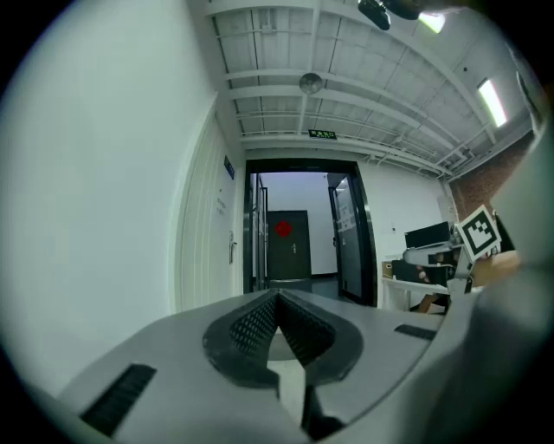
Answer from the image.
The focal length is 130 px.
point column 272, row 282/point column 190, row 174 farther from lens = Point column 272, row 282
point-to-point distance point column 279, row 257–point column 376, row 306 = 3.07 meters
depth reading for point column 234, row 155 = 1.43 meters
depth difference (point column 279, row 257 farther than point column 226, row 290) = 3.12 meters
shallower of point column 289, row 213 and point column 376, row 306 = Point column 376, row 306
